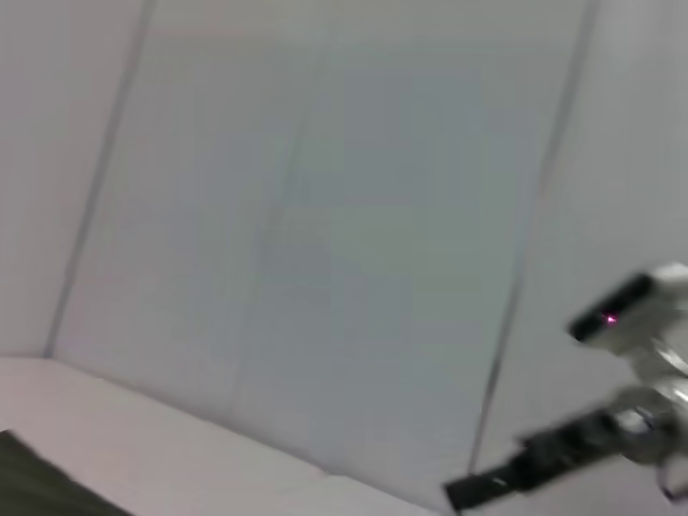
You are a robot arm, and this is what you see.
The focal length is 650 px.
What's the camera depth reading for the shirt at (x=27, y=485) in metres?
0.597m.

Need depth of the pale panelled wall at (x=324, y=215) from the camera. (Unit: metres)
1.001m.

Depth ordering question: the spot at pixel (x=33, y=427) in front of the spot at pixel (x=395, y=55) relative to the camera? (Y/N)
Y.

The spot at pixel (x=292, y=22) or the spot at pixel (x=499, y=174): which one is nearer the camera?
The spot at pixel (x=499, y=174).

